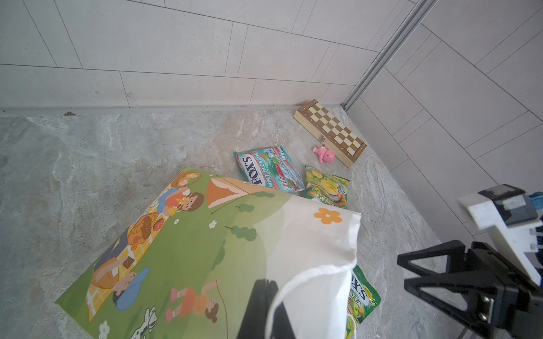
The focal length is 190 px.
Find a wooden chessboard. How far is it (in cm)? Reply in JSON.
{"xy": [319, 121], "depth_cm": 63.3}
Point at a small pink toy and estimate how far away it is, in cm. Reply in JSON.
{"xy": [327, 156], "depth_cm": 57.3}
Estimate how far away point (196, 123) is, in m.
0.493
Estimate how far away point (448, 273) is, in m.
0.243
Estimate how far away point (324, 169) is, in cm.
56.7
